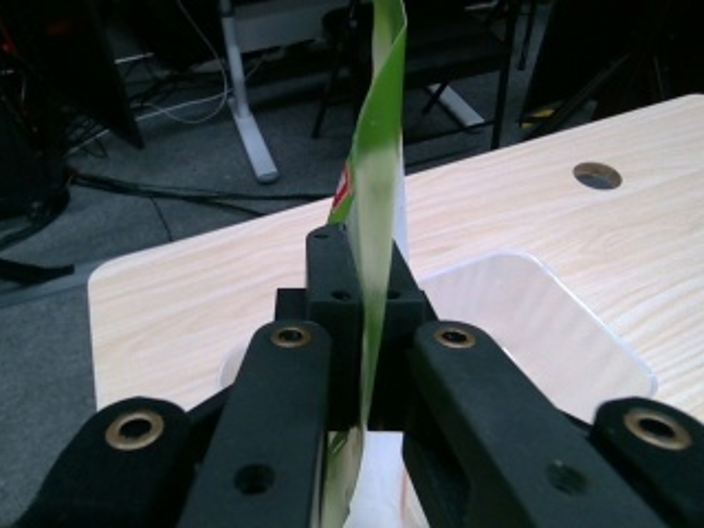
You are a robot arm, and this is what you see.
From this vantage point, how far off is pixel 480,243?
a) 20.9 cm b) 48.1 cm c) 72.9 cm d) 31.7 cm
b) 48.1 cm
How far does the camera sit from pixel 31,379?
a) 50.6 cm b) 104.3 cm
b) 104.3 cm
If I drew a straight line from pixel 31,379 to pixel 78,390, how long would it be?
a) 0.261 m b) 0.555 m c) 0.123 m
c) 0.123 m
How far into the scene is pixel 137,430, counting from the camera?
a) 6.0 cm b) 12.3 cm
a) 6.0 cm
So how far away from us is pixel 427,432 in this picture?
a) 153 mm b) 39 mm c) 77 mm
c) 77 mm
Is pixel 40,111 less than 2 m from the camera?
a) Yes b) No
a) Yes
